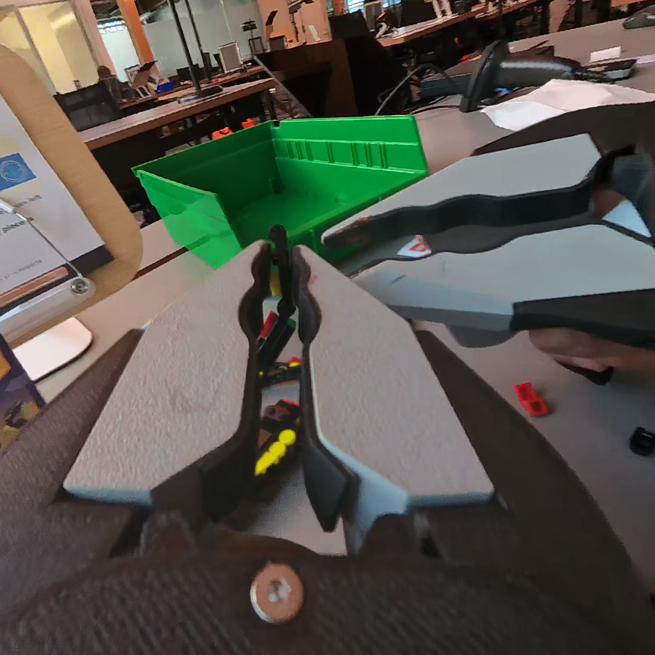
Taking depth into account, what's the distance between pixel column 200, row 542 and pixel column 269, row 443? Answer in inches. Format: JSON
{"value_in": 2.2}
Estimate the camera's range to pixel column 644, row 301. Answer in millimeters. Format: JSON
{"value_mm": 131}
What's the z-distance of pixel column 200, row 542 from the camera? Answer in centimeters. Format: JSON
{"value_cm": 17.5}
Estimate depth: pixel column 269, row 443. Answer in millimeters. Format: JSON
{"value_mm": 220}
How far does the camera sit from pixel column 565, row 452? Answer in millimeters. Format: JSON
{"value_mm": 214}
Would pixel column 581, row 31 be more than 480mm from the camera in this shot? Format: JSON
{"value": true}
